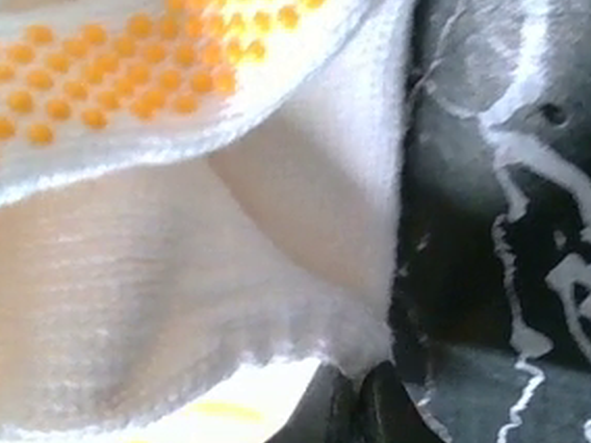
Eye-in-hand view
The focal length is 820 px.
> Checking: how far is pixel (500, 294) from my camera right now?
approx. 13.4 cm
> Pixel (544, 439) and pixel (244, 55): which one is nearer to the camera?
pixel (244, 55)
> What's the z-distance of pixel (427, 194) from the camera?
approx. 13.0 cm
